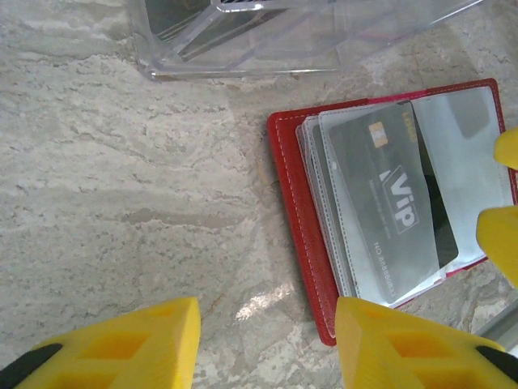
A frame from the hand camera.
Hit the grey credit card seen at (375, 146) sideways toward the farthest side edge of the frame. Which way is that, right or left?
Left.

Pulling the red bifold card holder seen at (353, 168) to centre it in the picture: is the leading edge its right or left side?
Left.

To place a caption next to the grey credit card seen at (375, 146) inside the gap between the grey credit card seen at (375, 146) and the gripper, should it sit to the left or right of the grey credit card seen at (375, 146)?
Left.

